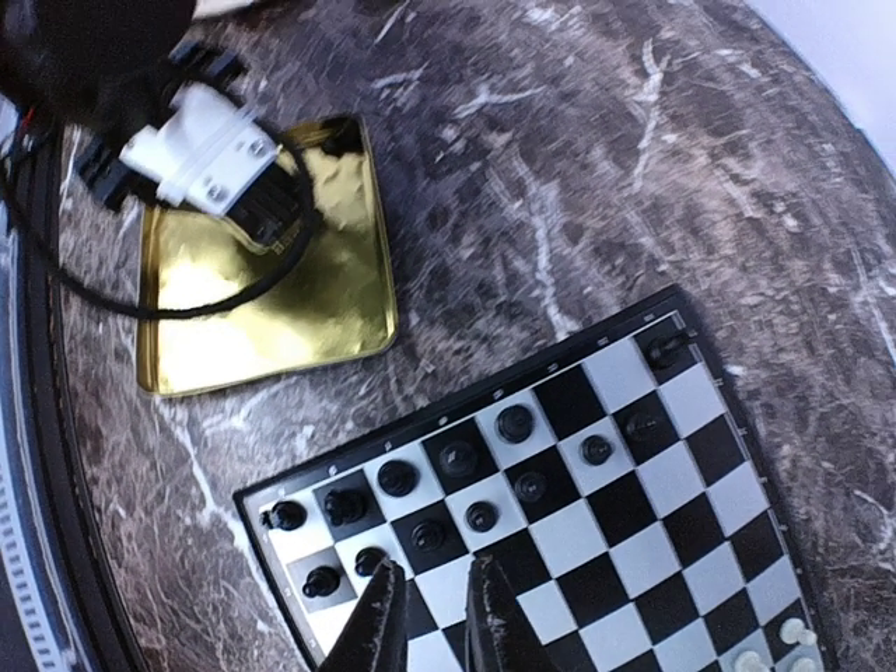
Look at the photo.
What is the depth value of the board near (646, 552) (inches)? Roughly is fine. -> Somewhere near 8 in.
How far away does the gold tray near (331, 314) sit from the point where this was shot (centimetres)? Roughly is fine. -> About 28 cm from the camera.
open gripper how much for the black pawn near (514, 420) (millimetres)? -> I'd say 18 mm.
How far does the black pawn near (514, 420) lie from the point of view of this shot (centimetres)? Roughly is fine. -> Maybe 23 cm.
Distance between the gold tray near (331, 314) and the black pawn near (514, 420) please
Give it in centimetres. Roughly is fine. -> Roughly 12 cm.
